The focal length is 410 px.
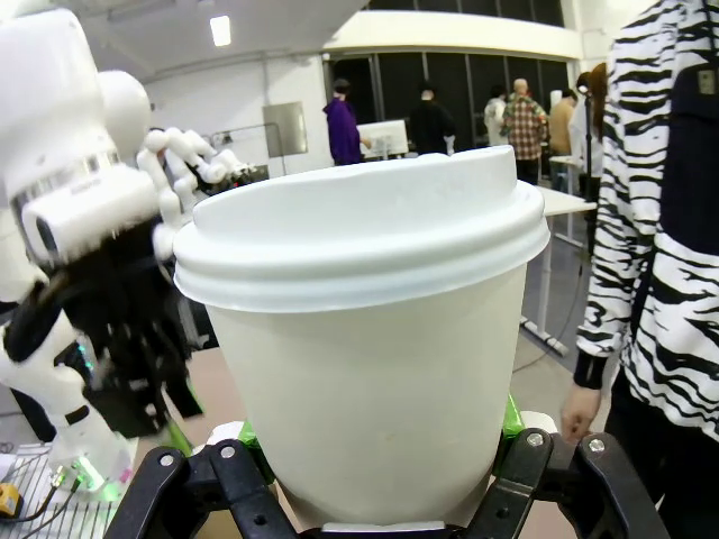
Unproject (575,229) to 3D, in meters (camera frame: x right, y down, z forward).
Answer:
(2.343, -0.533, 3.996)

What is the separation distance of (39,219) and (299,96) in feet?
20.599

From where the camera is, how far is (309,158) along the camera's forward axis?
239.34 inches

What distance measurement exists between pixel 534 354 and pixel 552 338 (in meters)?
0.141

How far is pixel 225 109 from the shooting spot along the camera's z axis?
5.607m

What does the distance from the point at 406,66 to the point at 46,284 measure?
22.052 feet

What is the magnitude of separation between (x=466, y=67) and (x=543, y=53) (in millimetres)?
1587

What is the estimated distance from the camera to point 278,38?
4.684 metres

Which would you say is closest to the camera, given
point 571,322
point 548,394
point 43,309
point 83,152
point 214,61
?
point 43,309

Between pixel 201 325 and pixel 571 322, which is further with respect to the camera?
pixel 571 322

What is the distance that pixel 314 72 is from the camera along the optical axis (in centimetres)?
570.1

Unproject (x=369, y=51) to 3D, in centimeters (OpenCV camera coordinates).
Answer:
(14.8, -356.8, 573.8)

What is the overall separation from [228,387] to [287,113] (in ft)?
19.021

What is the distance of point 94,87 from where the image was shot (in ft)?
0.683

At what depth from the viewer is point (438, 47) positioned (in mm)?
5814

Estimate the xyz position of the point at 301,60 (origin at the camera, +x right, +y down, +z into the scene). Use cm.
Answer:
(-88.4, -333.9, 560.0)

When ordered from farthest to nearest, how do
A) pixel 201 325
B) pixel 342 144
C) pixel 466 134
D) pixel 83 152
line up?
pixel 466 134 > pixel 342 144 > pixel 201 325 > pixel 83 152

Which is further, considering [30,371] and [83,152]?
[30,371]

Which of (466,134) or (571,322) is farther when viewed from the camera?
(466,134)

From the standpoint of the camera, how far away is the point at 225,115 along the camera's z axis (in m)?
5.635

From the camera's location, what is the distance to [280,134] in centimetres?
589.0

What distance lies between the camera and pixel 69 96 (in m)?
0.189

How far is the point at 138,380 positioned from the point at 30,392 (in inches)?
22.02
